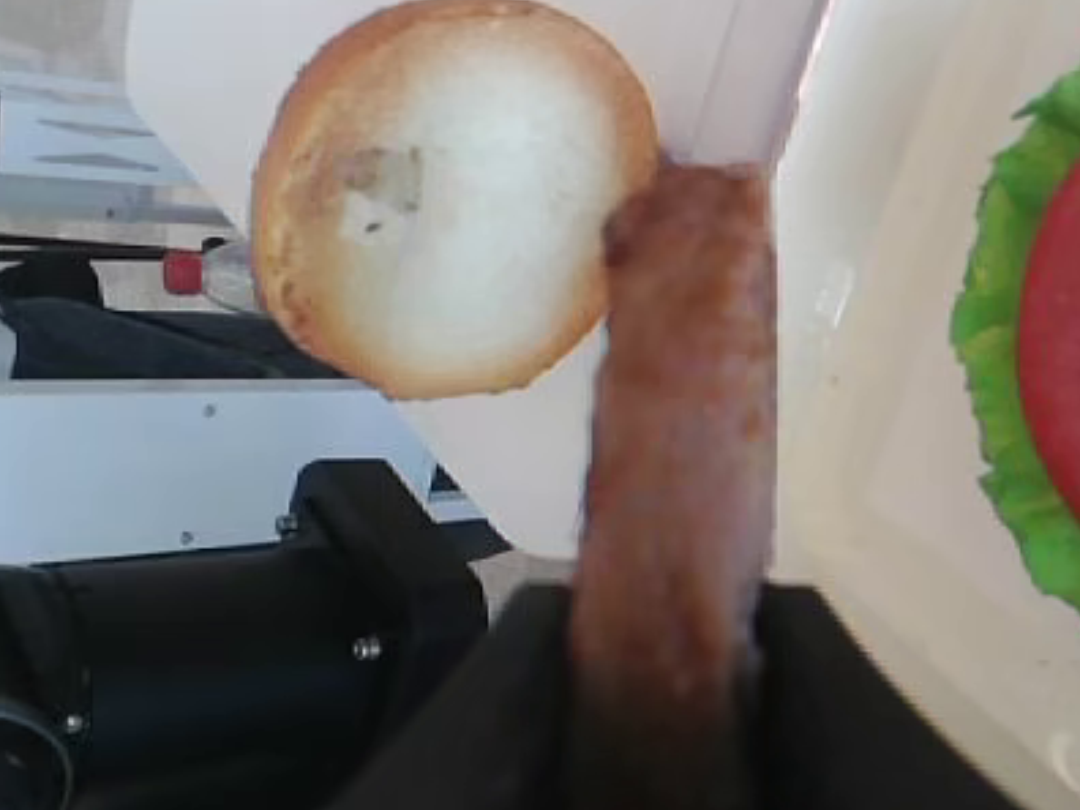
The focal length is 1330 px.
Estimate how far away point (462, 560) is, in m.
0.438
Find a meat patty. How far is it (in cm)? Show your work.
Location: (680, 481)
Edges: (574, 617), (751, 623)
Size in pixels = sqrt((751 - 574)^2 + (623 - 617)^2) = 177 px
Physical size ≈ 1.4 cm
Depth = focal length * physical size / size in pixels = 1330 * 1.4 / 177 = 10.5 cm
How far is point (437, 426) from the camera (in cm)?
42.0
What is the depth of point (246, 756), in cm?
41.1
